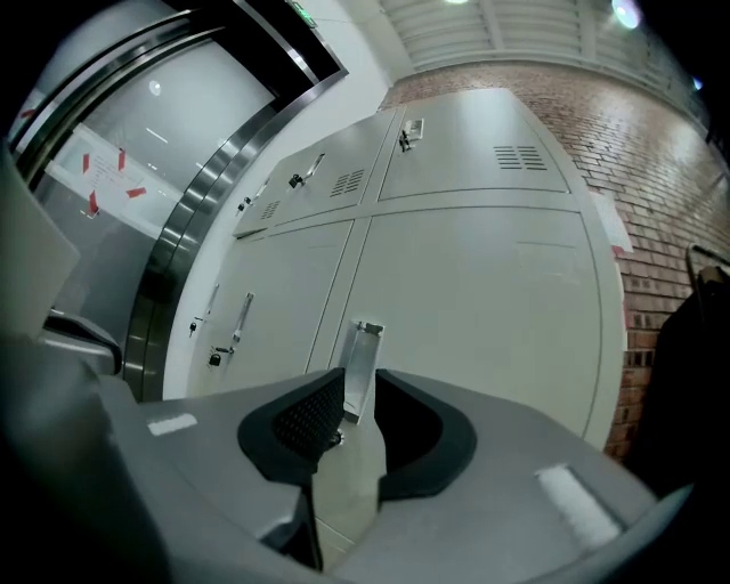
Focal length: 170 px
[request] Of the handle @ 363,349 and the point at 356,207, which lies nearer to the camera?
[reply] handle @ 363,349
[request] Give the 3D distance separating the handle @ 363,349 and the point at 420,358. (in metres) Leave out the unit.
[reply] 0.06
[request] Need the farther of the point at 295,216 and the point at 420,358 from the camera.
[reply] point at 295,216
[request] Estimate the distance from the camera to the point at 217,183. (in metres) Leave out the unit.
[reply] 0.48
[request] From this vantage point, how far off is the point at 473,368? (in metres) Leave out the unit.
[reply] 0.12
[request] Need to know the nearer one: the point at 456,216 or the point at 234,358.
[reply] point at 456,216
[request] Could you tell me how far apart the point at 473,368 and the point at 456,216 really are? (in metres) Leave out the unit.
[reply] 0.16
